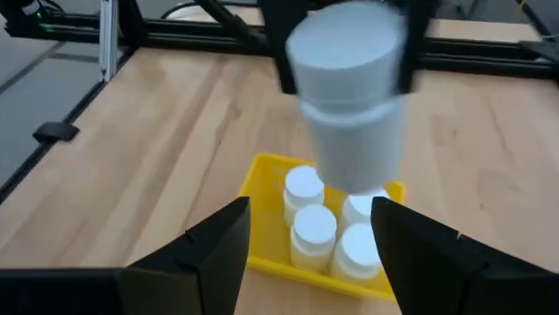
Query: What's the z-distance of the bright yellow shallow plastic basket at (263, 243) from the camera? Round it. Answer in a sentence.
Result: The bright yellow shallow plastic basket at (263, 243) is at a depth of 31 cm.
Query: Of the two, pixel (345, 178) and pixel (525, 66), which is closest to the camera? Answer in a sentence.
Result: Looking at pixel (345, 178) and pixel (525, 66), what sits nearer the lens is pixel (345, 178).
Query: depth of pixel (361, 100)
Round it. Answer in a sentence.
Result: Judging by eye, pixel (361, 100) is 10 cm from the camera.
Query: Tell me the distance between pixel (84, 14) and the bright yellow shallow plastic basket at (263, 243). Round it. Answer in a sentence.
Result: The estimated distance from the bright yellow shallow plastic basket at (263, 243) to pixel (84, 14) is 62 cm.
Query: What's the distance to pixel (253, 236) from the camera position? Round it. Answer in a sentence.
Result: Pixel (253, 236) has a depth from the camera of 31 cm.
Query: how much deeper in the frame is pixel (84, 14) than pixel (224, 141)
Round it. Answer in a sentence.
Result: Behind pixel (224, 141), at a greater camera distance, sits pixel (84, 14), by 21 cm.
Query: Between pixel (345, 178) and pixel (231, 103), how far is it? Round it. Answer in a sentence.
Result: The estimated distance from pixel (345, 178) to pixel (231, 103) is 36 cm.
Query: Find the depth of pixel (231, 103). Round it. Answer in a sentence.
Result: The depth of pixel (231, 103) is 45 cm.
